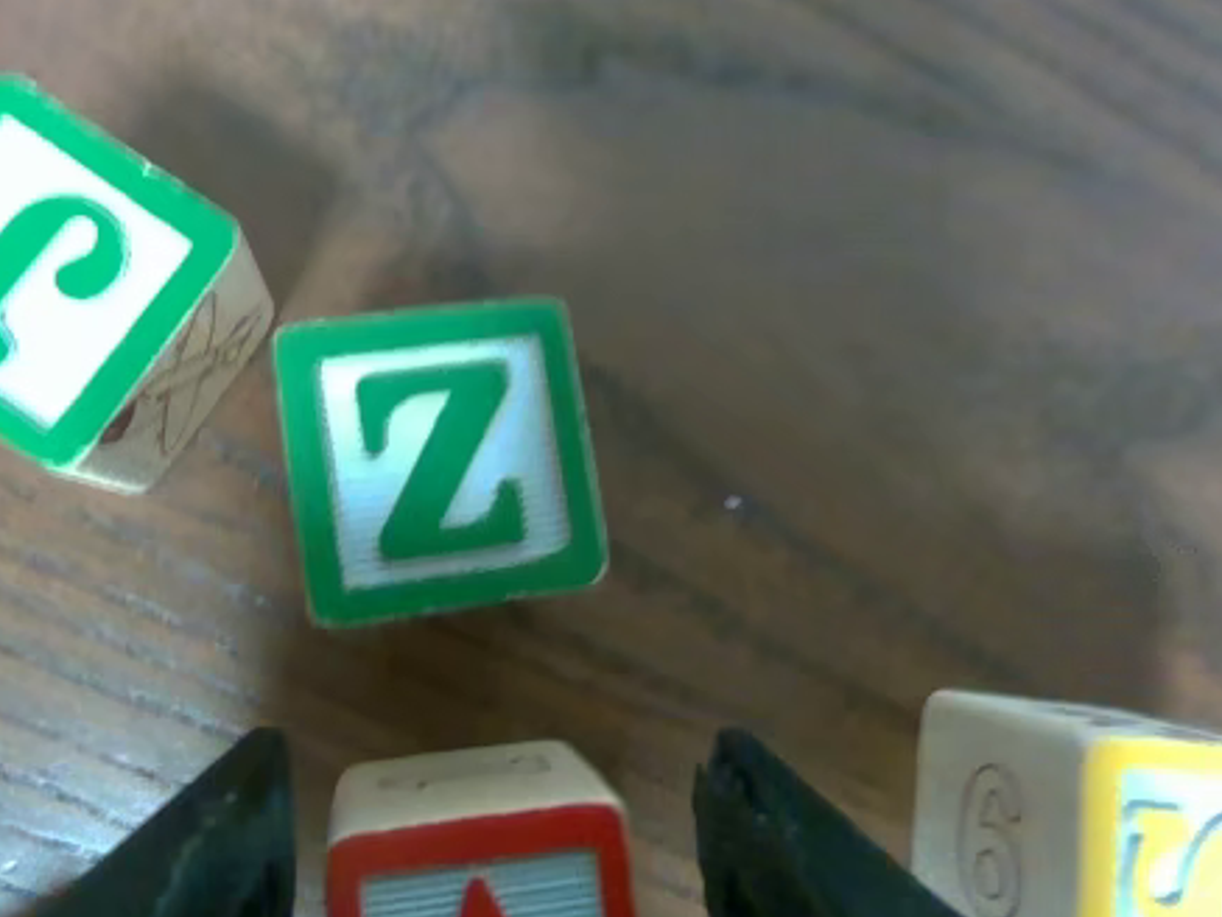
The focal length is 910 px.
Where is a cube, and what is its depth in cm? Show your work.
Position in the image: (432, 395)
Edges: (416, 310), (461, 606)
Size in the image = sqrt((461 - 416)^2 + (606 - 310)^2) = 299 px
Real size: about 2.9 cm
Distance from the camera = focal length * real size / size in the image = 910 * 2.9 / 299 = 8.8 cm
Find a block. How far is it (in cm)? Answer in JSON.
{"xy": [46, 283], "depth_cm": 8.6}
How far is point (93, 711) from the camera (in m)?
0.111
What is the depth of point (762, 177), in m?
0.130
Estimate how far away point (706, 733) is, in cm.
12.0
